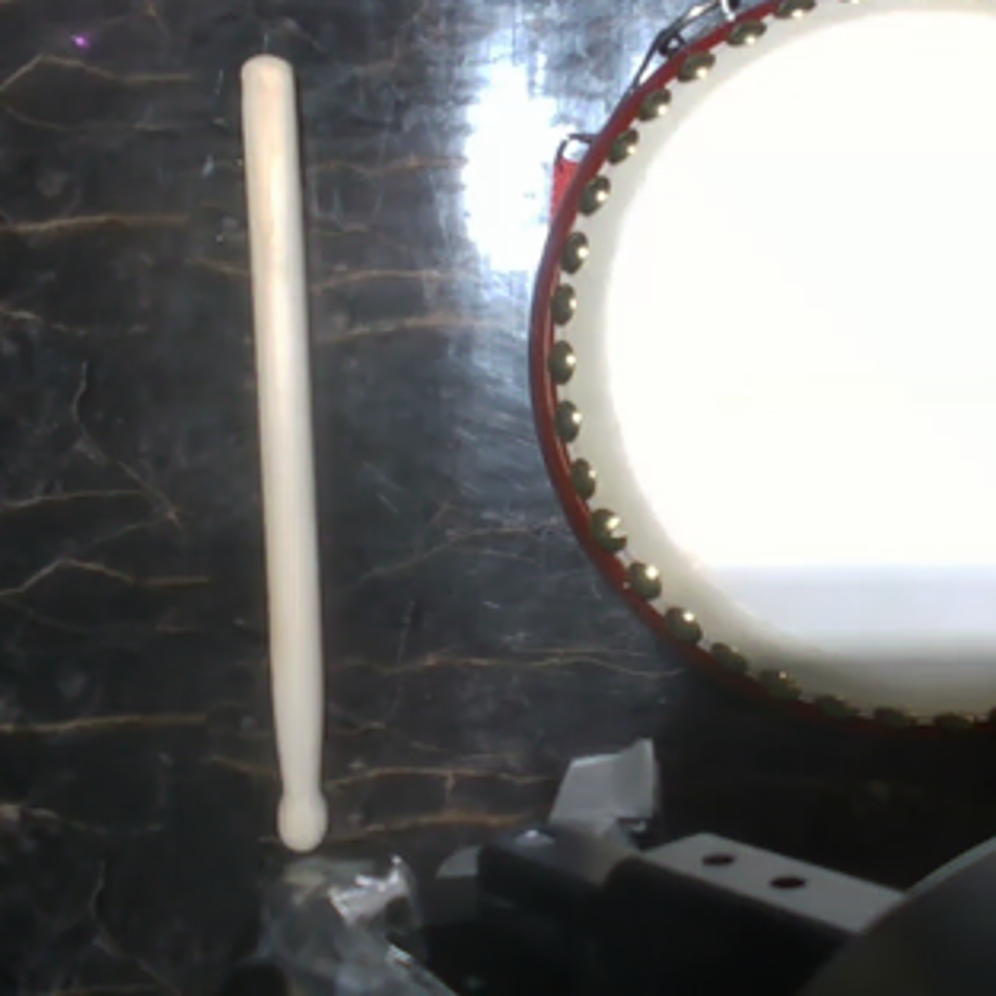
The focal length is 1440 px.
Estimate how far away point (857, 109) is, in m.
0.312
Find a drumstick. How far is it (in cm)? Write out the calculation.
Location: (265, 74)
Edge pixels: (267, 58), (307, 849)
Apparent size = √((307 - 267)² + (849 - 58)²) = 792 px
Real size ≈ 23.0 cm
Distance = focal length × real size / apparent size = 1440 × 23.0 / 792 = 41.8 cm
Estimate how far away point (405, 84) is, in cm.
42.4
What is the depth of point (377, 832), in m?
0.427
